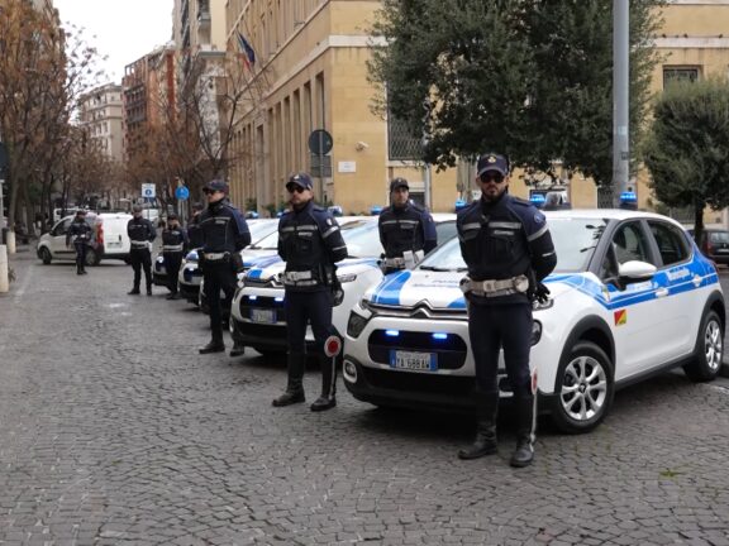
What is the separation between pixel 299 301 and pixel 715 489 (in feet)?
11.7

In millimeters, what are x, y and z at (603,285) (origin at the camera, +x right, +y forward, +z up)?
(1699, 7108, -86)

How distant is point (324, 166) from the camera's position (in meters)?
19.4

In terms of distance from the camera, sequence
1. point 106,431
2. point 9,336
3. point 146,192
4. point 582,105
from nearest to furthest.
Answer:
point 106,431
point 9,336
point 582,105
point 146,192

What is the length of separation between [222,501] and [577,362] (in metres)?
2.66

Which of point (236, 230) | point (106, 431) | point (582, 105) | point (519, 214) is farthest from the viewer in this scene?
point (582, 105)

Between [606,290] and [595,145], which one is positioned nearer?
[606,290]

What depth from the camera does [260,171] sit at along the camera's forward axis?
58.8 metres

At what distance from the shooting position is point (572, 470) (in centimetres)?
597

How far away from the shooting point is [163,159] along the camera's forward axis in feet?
212

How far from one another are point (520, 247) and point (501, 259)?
147mm

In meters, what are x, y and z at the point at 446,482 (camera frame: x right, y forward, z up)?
(0.47, 5.75, -1.21)

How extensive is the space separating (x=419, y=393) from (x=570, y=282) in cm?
131

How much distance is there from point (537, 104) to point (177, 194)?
96.0ft

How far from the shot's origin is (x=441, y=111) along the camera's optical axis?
66.6 feet

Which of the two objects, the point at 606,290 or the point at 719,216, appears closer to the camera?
the point at 606,290

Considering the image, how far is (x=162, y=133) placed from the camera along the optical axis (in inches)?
2415

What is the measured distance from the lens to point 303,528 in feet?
16.2

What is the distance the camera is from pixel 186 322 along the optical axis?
1444 cm

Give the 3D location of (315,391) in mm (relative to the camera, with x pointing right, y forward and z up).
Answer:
(-434, 8848, -1053)

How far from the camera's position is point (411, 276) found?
7.38m

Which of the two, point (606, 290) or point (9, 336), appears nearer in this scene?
point (606, 290)

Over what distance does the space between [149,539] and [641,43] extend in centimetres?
1766
